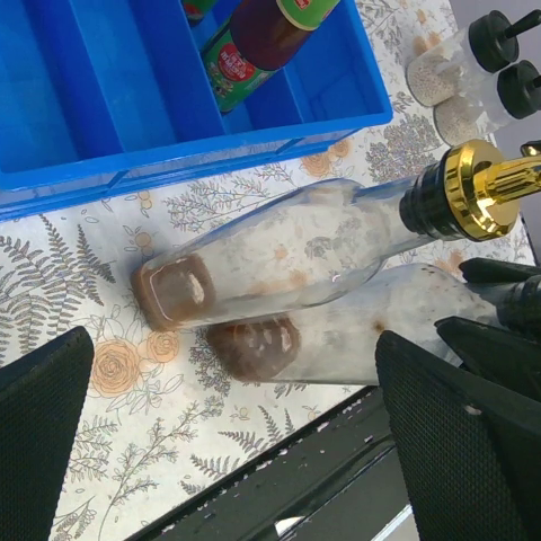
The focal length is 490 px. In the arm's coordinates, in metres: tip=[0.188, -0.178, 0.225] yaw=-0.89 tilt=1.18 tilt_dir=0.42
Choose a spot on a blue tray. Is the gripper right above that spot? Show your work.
Blue tray: pixel (69, 79)
Spot straight below the gripper: (66, 366)
Error right in the picture ~ -0.021 m
Error up in the picture ~ 0.198 m
Picture right, in the arm's axes = (cos(yaw), sin(yaw)) = (cos(-0.89), sin(-0.89)) = (0.629, -0.777)
Picture up, in the arm's axes = (-sin(yaw), cos(yaw)) = (0.777, 0.629)
Move = error right * picture right + error up * picture up = -0.021 * (0.629, -0.777) + 0.198 * (0.777, 0.629) = (0.141, 0.141) m
New position = tip + move = (0.188, -0.178) + (0.141, 0.141) = (0.329, -0.037) m
Distance to move = sqrt(0.141**2 + 0.141**2) = 0.199 m
Lined up (within 0.02 m)? 0.199 >= 0.02, so no
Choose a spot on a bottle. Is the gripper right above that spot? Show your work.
Bottle: pixel (298, 253)
Spot straight below the gripper: (66, 366)
Error right in the picture ~ 0.058 m
Error up in the picture ~ 0.046 m
Picture right, in the arm's axes = (cos(yaw), sin(yaw)) = (cos(-0.89), sin(-0.89)) = (0.629, -0.777)
Picture up, in the arm's axes = (-sin(yaw), cos(yaw)) = (0.777, 0.629)
Move = error right * picture right + error up * picture up = 0.058 * (0.629, -0.777) + 0.046 * (0.777, 0.629) = (0.072, -0.016) m
New position = tip + move = (0.188, -0.178) + (0.072, -0.016) = (0.260, -0.194) m
Distance to move = sqrt(0.072**2 + (-0.016)**2) = 0.074 m
Lined up (within 0.02 m)? 0.074 >= 0.02, so no
